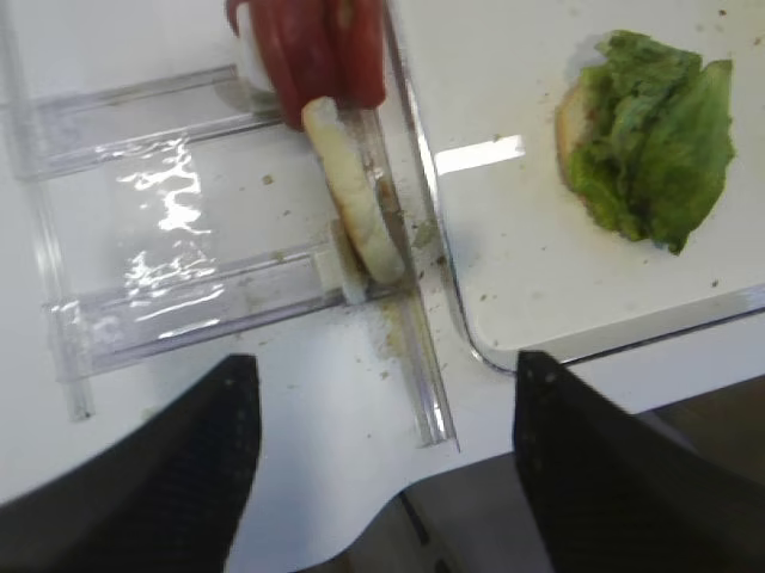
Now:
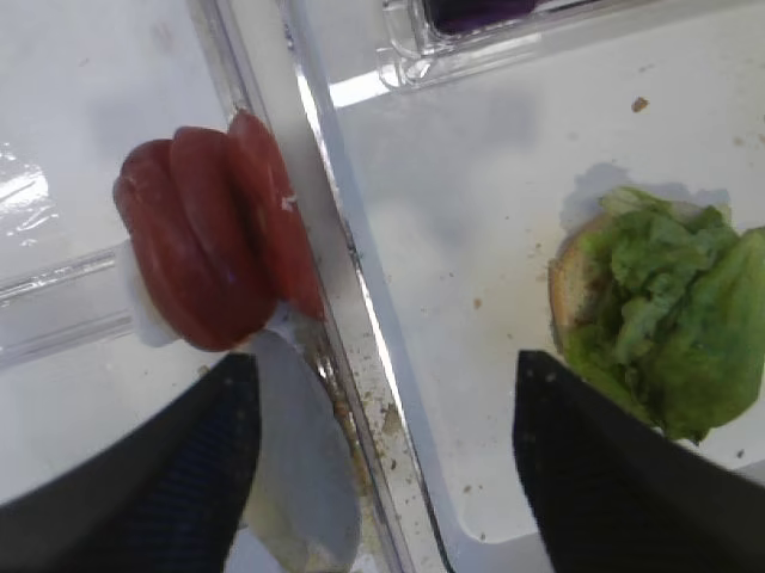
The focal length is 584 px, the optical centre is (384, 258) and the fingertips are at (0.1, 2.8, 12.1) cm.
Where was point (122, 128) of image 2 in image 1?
out of view
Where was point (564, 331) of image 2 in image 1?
[567, 156]
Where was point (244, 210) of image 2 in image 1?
[326, 12]
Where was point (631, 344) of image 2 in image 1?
[622, 134]
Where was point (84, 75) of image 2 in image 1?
out of view
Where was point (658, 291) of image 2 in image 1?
[642, 91]
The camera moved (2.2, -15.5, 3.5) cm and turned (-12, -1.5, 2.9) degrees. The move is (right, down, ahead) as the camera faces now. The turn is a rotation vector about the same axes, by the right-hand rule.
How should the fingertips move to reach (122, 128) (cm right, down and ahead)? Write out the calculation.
In image 1: out of view, so can't triangulate
Depth by eye ≈ 24.6 cm
Right of the camera ≈ -10.9 cm
Down from the camera ≈ -5.4 cm
Offset = (right, down, depth) - fingertips = (-10.9, -5.4, 24.6) - (0.1, 2.8, 12.1) = (-11.0, -8.2, 12.5) cm
Would the fingertips close on that exact spot? no
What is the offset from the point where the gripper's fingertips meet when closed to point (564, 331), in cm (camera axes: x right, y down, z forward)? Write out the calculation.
In image 1: (567, 156)
Lens distortion: small
With the camera's turn undone = (567, 156) rotated by (12, 1.5, -2.9) degrees = (587, 11)
Parallax in y = 11 - 331 = -320 px
Pixels from centre = 11 - 258 = -247 px
Depth = (focal length * move down - pixels from centre * move ahead) / parallax = (584 * (-15.5) - (-247) * 3.5) / (-320) = (-9052 - (-864.5)) / (-320) = -8187.5 / (-320) = 25.6 cm
Right of the camera = (x - centre x) * depth / focal length = (564 - 384) * 25.6 / 584 = 7.9 cm
Down from the camera = (y - centre y) * depth / focal length = (331 - 258) * 25.6 / 584 = 3.2 cm
Offset = (right, down, depth) - fingertips = (7.9, 3.2, 25.6) - (0.1, 2.8, 12.1) = (7.8, 0.4, 13.5) cm
Would the fingertips close on that exact spot? no
